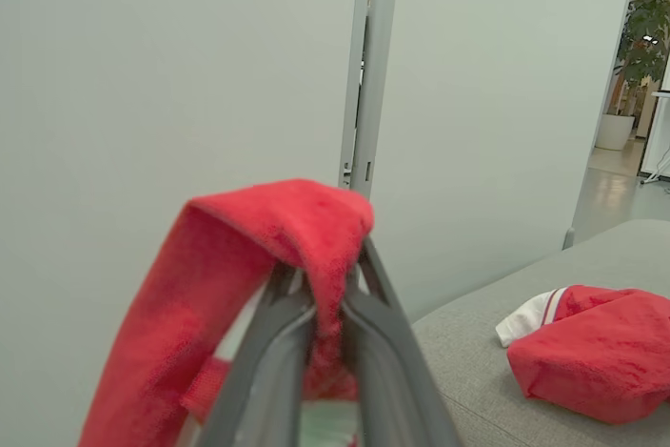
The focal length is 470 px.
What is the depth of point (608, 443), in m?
0.408
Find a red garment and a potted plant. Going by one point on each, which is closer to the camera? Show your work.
Red garment: pixel (616, 359), depth ≈ 39.8 cm
Potted plant: pixel (641, 59), depth ≈ 386.1 cm
Comparison: 39.8 < 386.1
Closer: red garment
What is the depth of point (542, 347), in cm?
44.0
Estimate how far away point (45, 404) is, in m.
0.552
